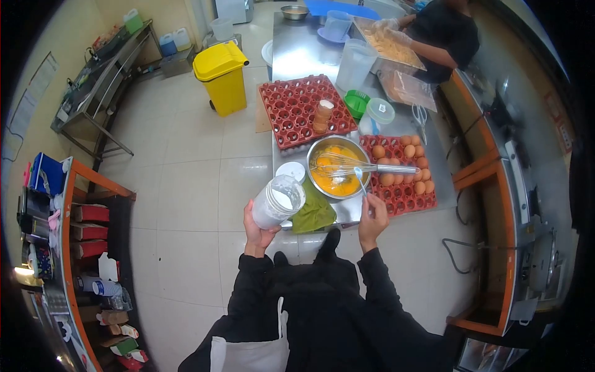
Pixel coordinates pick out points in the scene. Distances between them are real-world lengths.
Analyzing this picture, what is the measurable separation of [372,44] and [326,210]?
1.030 m

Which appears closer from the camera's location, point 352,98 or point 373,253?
point 373,253

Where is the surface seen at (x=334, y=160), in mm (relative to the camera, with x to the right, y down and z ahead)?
(133, -76, 608)

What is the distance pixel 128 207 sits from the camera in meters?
1.159

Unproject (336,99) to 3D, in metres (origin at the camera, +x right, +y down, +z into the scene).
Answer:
(0.164, -0.324, 0.671)

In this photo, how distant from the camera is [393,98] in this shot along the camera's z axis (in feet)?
2.345

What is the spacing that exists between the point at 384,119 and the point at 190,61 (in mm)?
2213

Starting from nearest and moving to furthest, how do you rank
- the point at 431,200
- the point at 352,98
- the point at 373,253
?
the point at 373,253, the point at 431,200, the point at 352,98

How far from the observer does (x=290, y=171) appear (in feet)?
1.905

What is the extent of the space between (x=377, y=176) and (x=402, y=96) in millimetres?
449

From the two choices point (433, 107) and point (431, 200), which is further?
point (433, 107)

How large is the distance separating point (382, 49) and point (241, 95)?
1199 mm

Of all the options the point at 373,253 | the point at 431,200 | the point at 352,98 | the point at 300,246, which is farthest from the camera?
the point at 300,246

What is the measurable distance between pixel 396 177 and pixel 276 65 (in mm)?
718

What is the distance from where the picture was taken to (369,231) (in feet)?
1.439

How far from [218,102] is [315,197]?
136.9 centimetres

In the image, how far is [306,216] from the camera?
0.554m

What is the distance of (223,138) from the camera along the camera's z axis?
159.7 cm

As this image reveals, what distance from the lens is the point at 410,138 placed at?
0.624 meters

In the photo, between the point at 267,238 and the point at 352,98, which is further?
the point at 352,98

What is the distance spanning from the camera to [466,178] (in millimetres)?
1254

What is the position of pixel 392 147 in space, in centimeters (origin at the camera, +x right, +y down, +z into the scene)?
(36.7, -13.7, 63.0)

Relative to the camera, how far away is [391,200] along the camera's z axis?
56.3 centimetres
